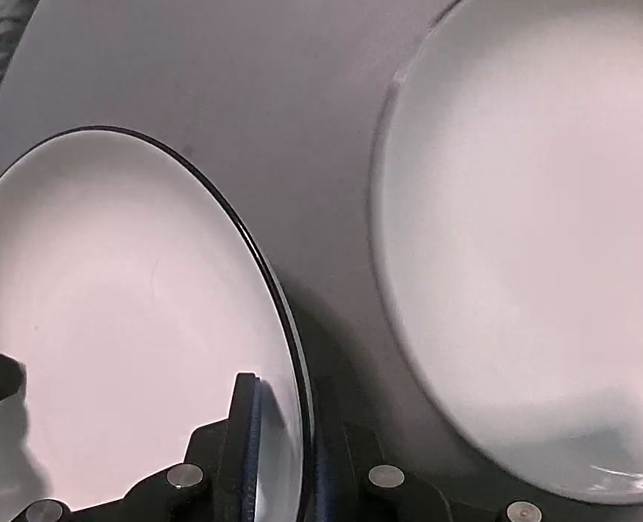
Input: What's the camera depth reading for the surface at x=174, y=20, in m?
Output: 0.201
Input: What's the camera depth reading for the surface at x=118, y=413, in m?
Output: 0.140
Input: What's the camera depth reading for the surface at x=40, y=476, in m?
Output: 0.143
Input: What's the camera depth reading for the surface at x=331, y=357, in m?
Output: 0.173
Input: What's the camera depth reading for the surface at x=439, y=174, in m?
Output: 0.141
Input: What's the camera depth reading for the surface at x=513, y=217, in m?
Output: 0.144
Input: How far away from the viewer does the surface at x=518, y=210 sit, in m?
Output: 0.143
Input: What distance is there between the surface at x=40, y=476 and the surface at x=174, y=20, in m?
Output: 0.223
